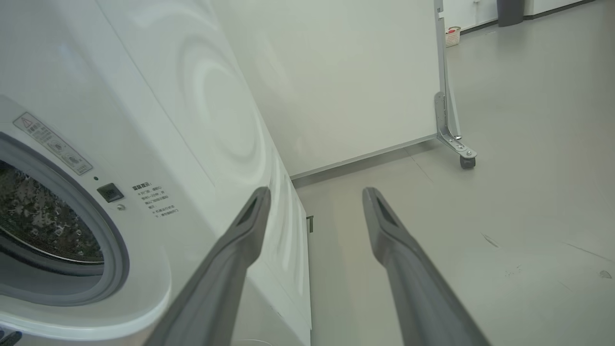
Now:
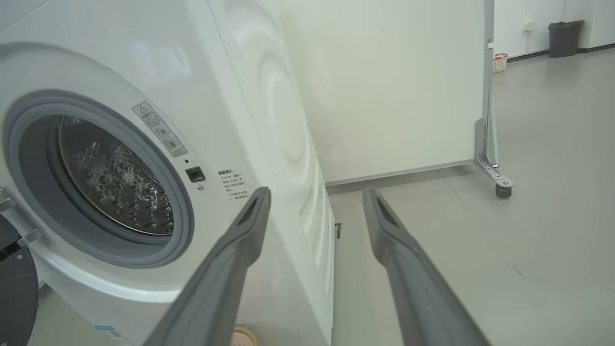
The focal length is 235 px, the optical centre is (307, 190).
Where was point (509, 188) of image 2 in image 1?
[473, 159]
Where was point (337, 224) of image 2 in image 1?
[309, 217]
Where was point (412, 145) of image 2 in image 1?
[374, 126]
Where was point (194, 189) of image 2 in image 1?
[114, 209]
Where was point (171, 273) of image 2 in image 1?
[117, 304]
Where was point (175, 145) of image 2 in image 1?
[76, 161]
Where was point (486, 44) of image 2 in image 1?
[436, 14]
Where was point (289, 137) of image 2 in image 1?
[233, 132]
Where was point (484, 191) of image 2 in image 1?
[449, 164]
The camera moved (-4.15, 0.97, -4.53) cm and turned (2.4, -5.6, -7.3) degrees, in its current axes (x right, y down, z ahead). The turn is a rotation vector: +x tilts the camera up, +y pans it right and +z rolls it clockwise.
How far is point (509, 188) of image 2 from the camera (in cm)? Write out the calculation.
Same point in image 1: (473, 159)
Lens distortion: small
With the camera's turn undone = (473, 159) rotated by (-2.4, 5.6, 7.3) degrees = (512, 191)
Disparity in x = 512 - 509 = 3 px, too small to triangulate
Depth ≈ 75.9 cm
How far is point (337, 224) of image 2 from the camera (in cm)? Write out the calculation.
Same point in image 1: (309, 217)
Lens distortion: small
With the camera's turn undone = (309, 217) rotated by (-2.4, 5.6, 7.3) degrees = (328, 229)
Disparity in x = 328 - 337 = -9 px, too small to triangulate
Depth ≈ 90.0 cm
